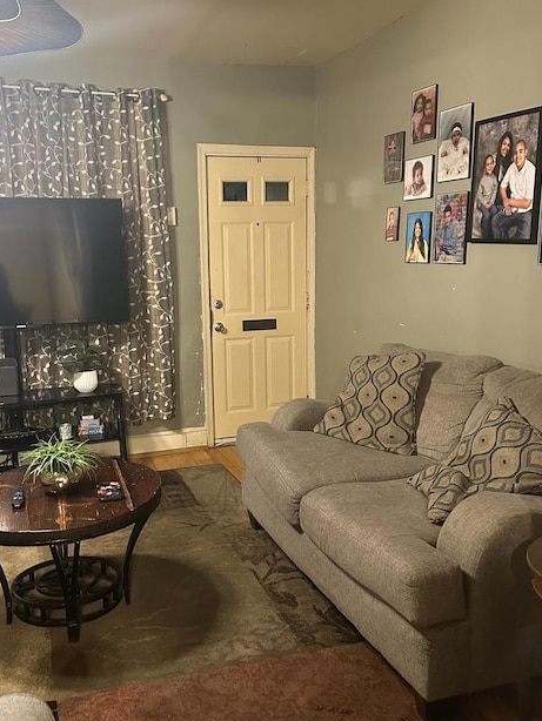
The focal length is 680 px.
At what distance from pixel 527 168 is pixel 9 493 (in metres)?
2.63

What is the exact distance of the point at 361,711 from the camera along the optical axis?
89.0 inches

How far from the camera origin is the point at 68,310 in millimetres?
4384

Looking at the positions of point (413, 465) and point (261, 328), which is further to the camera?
point (261, 328)

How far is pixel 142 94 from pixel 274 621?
11.3 feet

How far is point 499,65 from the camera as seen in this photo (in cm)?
323

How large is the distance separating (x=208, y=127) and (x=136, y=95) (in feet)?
1.84

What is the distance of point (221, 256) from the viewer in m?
5.01

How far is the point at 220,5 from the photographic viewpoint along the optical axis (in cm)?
358

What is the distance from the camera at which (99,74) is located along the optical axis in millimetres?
4488

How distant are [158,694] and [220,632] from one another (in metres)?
0.42

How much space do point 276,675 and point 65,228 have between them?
9.91 feet

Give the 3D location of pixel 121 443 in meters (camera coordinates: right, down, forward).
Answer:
(-0.99, 0.55, 4.50)

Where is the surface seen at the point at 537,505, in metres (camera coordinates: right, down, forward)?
(0.88, 0.48, 2.30)

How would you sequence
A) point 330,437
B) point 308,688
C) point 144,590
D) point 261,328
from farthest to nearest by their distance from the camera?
point 261,328
point 330,437
point 144,590
point 308,688

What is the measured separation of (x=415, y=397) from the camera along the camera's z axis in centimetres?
338

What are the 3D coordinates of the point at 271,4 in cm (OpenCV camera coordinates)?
(0, -188, 359)

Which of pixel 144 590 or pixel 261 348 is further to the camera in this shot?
pixel 261 348

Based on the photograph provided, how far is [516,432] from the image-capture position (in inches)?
101

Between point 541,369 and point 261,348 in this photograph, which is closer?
point 541,369

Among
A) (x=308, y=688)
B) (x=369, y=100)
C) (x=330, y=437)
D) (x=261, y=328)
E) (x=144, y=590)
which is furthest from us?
(x=261, y=328)

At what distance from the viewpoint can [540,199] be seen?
304 cm

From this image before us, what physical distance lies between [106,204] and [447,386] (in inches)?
97.4
